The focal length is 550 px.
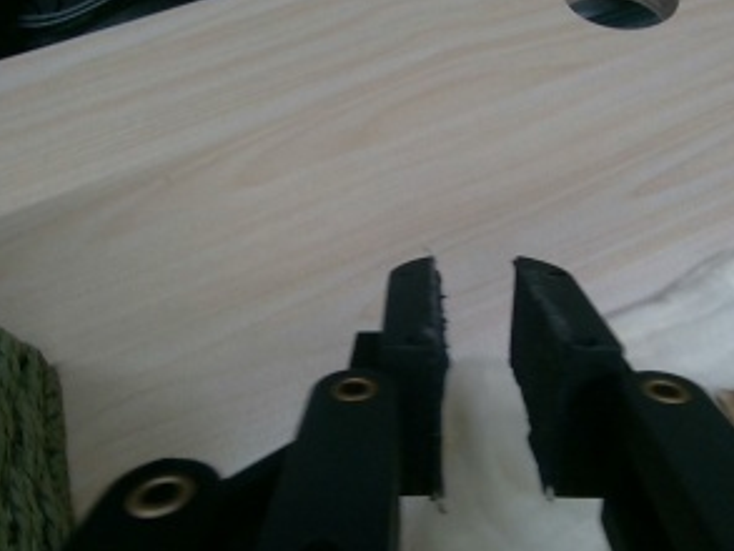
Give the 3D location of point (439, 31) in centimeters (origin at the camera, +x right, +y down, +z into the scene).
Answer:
(3.1, -10.4, 22.7)

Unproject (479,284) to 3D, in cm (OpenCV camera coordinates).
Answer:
(3.5, 0.3, 16.7)

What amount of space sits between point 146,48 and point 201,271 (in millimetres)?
121

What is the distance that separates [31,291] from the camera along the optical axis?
0.624 feet

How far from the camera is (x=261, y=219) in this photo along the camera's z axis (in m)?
0.191

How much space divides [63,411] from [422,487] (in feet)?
0.417

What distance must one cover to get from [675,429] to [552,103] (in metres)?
0.166

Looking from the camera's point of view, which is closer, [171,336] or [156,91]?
[171,336]

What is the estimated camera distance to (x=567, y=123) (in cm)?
19.4

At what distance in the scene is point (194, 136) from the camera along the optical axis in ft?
0.702

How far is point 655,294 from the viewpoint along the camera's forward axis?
6.16 inches

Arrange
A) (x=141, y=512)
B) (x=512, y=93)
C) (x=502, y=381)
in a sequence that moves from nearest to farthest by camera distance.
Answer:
(x=141, y=512) < (x=502, y=381) < (x=512, y=93)

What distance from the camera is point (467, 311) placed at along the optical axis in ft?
0.533

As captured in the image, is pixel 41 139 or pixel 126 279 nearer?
pixel 126 279

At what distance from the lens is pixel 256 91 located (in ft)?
0.729

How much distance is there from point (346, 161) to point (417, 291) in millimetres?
113

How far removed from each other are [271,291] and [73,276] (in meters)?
0.068

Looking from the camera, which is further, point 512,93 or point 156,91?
point 156,91

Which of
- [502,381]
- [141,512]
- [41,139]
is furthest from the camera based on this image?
[41,139]

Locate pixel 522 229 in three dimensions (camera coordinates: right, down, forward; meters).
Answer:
(0.051, -0.015, 0.174)

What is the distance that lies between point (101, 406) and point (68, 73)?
0.152m

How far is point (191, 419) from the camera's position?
16.0cm

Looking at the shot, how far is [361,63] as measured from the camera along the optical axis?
0.223m
